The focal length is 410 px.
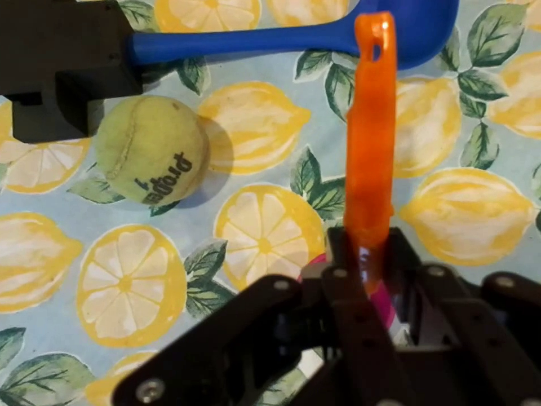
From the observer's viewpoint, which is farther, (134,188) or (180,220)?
(180,220)

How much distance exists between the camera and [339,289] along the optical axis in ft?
0.388

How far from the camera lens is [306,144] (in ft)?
0.945

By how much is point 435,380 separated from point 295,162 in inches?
8.38

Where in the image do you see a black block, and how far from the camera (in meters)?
[58, 45], 0.263 meters

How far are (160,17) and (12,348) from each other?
0.249 meters

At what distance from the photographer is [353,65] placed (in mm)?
296

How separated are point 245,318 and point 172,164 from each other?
14.4cm

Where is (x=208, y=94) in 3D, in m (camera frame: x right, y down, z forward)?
(-0.044, -0.078, 0.300)

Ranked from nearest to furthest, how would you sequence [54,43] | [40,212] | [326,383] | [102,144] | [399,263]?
[326,383], [399,263], [102,144], [54,43], [40,212]

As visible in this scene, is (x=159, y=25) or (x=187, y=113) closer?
(x=187, y=113)

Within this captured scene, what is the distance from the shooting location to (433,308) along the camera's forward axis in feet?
0.345

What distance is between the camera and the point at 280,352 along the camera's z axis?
0.122m

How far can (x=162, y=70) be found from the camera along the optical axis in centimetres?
30.4

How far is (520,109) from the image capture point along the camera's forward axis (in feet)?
0.933

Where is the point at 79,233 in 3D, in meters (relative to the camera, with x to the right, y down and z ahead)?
(-0.129, 0.020, 0.286)

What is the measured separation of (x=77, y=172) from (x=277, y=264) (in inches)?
6.03

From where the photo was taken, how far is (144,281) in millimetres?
278
